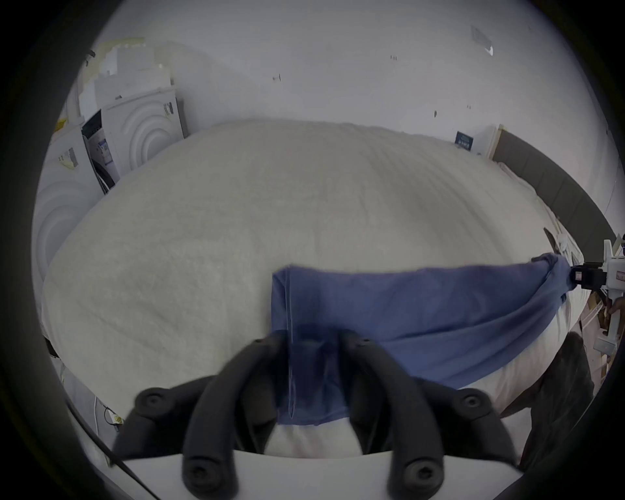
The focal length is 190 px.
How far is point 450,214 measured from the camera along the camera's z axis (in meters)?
0.272

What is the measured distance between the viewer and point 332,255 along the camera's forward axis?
19.8 cm

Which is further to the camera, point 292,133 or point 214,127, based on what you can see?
point 214,127

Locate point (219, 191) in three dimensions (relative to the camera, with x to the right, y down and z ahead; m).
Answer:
(-0.158, -0.099, 0.276)

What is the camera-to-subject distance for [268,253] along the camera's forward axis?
19.5 centimetres

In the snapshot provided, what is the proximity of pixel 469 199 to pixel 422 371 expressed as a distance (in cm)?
41.4

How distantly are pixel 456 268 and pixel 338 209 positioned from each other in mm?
177

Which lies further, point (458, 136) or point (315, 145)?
point (458, 136)

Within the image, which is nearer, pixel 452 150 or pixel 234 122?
pixel 452 150

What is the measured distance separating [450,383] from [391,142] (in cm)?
70.7

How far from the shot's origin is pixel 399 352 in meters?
0.133

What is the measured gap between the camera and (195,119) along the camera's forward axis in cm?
83.1

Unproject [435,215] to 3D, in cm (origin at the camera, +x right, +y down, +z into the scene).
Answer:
(20.6, -5.8, 26.3)

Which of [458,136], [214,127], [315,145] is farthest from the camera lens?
[458,136]

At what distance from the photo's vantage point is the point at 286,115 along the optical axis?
34.79 inches

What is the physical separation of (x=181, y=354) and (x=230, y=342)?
0.050 meters

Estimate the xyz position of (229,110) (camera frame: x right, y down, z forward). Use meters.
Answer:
(-0.498, -0.845, 0.828)

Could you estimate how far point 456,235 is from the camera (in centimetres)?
23.5

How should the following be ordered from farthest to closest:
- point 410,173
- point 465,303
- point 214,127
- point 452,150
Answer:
point 214,127 → point 452,150 → point 410,173 → point 465,303

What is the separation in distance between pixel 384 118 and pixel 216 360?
1.263m

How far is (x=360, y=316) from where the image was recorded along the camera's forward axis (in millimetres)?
145

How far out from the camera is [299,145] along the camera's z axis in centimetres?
43.7

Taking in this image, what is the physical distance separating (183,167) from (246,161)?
0.181 meters
